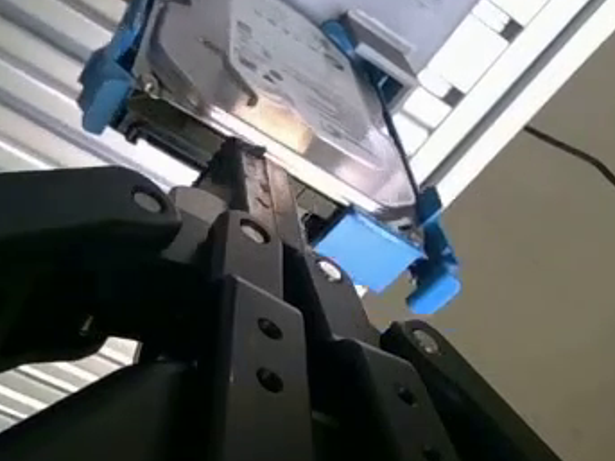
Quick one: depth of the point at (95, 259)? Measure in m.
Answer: I'd estimate 0.101 m.
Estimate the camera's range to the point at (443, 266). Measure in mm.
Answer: It's 205 mm away.
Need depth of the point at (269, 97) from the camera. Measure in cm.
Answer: Depth: 19.9 cm.
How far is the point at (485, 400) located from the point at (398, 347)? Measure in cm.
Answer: Around 1.5 cm.
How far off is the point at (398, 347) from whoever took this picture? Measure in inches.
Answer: It's about 4.7 in away.
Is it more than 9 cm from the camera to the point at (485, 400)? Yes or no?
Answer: yes
